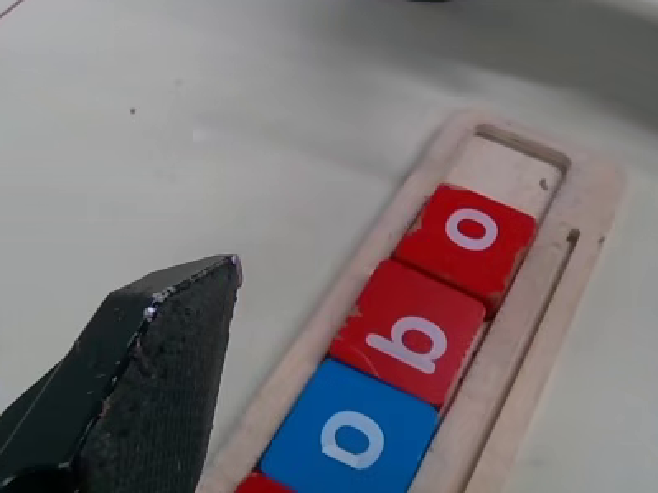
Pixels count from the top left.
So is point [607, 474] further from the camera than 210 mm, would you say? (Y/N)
N
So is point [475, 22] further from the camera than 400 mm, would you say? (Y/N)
N
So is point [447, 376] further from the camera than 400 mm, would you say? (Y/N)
N
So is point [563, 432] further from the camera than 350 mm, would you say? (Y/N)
N
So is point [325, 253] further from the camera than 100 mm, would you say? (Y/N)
Y
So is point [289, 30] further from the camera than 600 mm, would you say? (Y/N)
N
